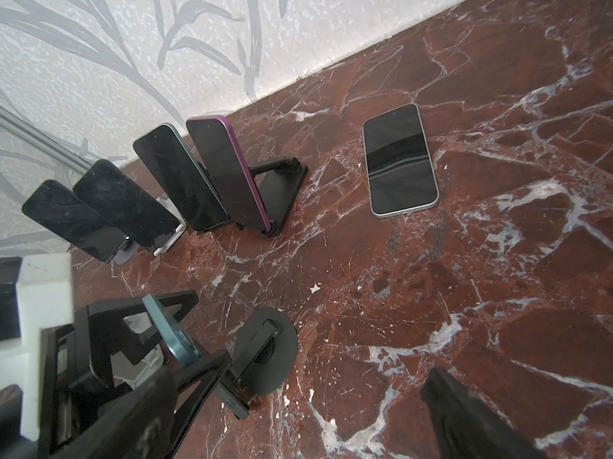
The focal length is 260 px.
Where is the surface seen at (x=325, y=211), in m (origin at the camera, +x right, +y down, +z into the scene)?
(0.025, -0.022, 0.343)

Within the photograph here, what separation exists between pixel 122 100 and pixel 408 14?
0.634 metres

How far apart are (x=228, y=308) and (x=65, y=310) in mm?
224

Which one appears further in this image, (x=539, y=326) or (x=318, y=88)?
(x=318, y=88)

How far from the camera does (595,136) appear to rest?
0.814 ft

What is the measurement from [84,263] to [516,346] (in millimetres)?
769

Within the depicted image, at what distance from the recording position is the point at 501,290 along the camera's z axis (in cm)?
22.7

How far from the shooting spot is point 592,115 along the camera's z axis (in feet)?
0.842

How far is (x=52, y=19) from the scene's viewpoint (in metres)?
0.468

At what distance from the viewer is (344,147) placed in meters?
0.379

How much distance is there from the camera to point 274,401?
266 mm

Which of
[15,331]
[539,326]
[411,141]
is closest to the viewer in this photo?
[15,331]

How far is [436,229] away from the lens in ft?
0.894

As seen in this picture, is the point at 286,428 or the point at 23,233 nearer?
the point at 286,428

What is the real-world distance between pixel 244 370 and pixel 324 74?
468 millimetres

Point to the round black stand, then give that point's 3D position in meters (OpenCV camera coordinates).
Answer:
(268, 350), at (-0.043, 0.126, 0.285)

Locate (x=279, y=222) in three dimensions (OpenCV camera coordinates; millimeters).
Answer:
(-38, -9, 360)

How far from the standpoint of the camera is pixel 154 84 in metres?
0.570
